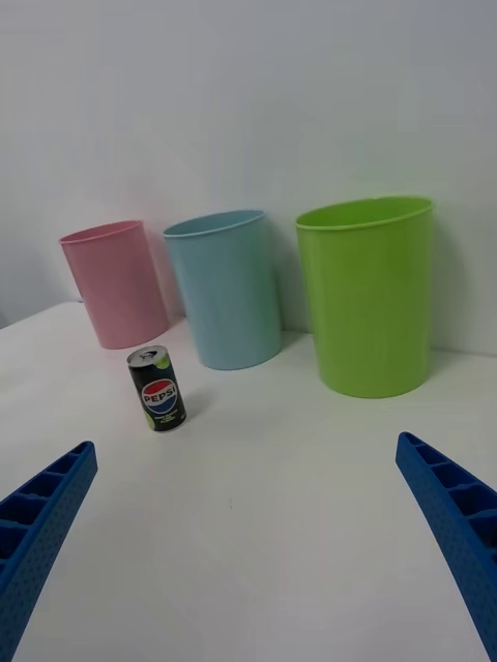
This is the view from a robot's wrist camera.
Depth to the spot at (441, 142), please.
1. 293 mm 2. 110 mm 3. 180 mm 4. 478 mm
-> 4.
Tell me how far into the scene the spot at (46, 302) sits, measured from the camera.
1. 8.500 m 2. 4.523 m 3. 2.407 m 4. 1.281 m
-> 4.
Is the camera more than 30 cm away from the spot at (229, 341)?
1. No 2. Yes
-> 2.
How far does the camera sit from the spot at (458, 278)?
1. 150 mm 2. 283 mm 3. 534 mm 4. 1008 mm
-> 3.
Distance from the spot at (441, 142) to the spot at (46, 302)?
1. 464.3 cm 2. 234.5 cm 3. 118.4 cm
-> 3.
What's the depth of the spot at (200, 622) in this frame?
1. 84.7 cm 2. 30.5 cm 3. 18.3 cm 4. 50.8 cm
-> 2.
